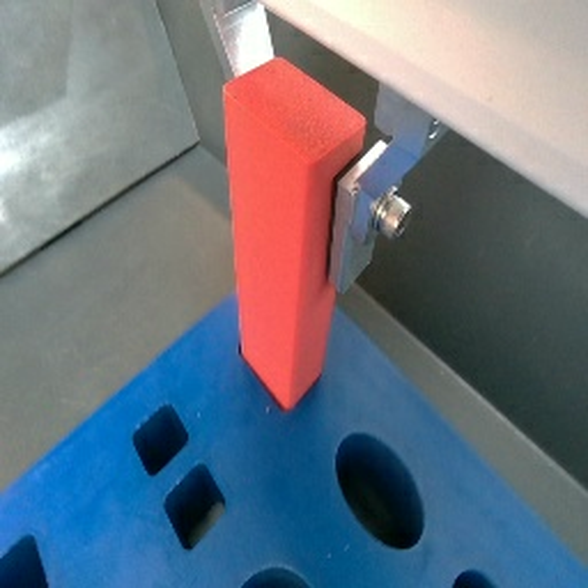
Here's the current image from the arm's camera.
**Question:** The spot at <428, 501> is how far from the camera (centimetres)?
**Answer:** Roughly 16.6 centimetres

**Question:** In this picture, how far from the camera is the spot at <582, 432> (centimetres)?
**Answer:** Roughly 20.9 centimetres

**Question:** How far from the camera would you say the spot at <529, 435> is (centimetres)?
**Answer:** Roughly 23.0 centimetres

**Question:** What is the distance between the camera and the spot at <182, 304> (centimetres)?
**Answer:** Roughly 28.6 centimetres

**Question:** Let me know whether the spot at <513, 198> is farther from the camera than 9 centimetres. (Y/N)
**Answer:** Y

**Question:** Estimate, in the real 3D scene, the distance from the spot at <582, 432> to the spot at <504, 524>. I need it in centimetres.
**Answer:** Roughly 9.2 centimetres

